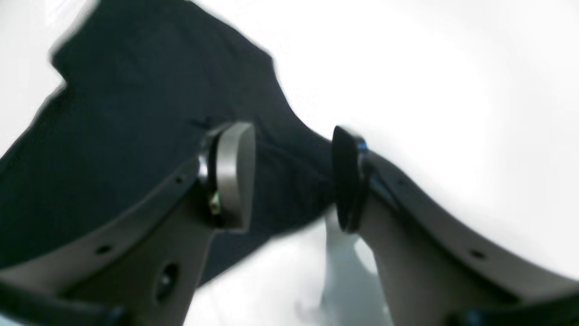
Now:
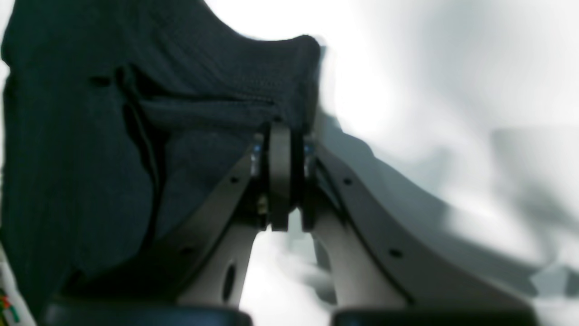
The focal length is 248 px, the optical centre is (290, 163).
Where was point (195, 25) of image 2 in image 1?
[302, 140]
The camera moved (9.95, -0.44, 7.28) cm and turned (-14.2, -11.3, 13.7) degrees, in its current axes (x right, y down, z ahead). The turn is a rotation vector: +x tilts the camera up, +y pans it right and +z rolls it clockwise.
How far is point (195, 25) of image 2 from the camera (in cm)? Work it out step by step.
In image 1: (302, 140)
Lens distortion: small
With the camera's turn undone = (302, 140) rotated by (14.2, 11.3, -13.7) degrees = (340, 65)
Disparity in x = 340 - 195 = 145 px
Pixels from centre = 340 - 290 = 50 px
Depth = (focal length * move right - pixels from centre * move ahead) / disparity = (248 * 9.95 - 50 * 7.28) / 145 = (2467.6 - 364) / 145 = 2103.6 / 145 = 14.5 cm
